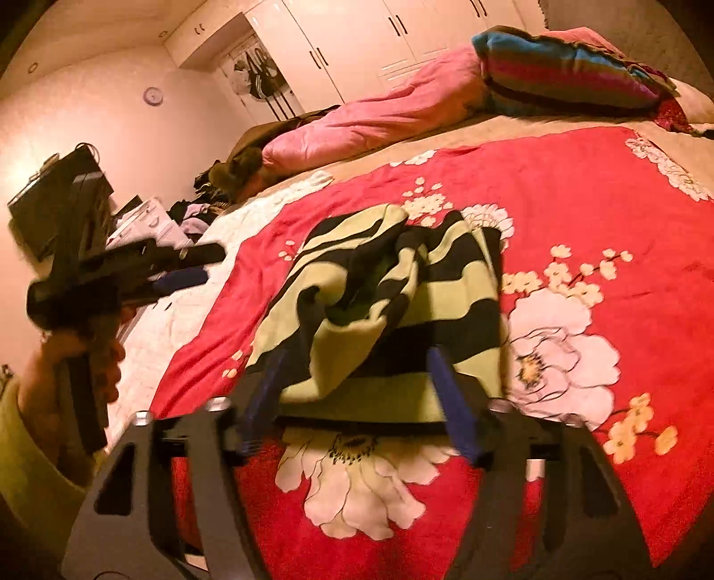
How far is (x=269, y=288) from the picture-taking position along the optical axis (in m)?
0.420

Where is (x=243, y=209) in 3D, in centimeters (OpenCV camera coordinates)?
(-44.0, -29.3, 97.9)

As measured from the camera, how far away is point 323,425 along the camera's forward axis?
0.678 feet

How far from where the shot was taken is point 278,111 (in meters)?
2.846

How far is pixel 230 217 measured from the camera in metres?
0.996

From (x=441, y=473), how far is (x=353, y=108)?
1015mm

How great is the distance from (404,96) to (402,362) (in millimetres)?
845

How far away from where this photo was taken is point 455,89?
0.606 m

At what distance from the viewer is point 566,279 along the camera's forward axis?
19.9 centimetres

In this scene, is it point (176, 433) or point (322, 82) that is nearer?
point (176, 433)

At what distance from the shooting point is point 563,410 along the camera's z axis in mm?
125

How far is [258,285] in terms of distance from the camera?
17.46 inches

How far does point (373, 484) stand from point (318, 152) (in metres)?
0.946

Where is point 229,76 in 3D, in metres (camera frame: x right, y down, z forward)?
(-1.611, -2.626, 2.453)

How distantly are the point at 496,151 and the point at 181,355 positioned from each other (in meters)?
0.655

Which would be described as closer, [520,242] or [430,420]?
[430,420]

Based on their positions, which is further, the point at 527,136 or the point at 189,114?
the point at 189,114
